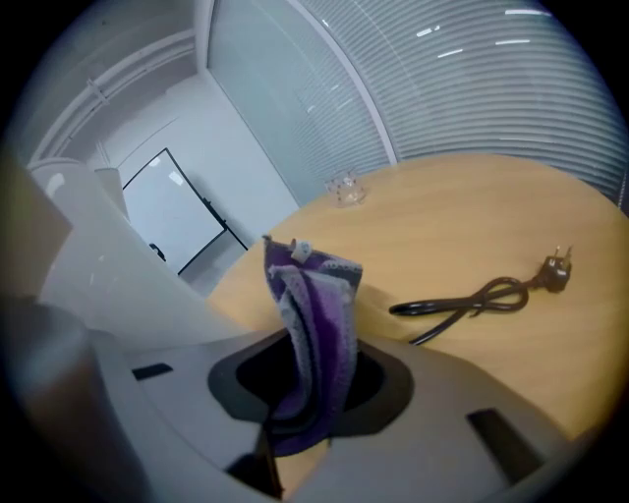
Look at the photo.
point [412, 126] depth estimate: 39.2cm.
point [197, 168] observed depth: 111.3cm.
lens-to-point [266, 129] distance: 95.7cm.
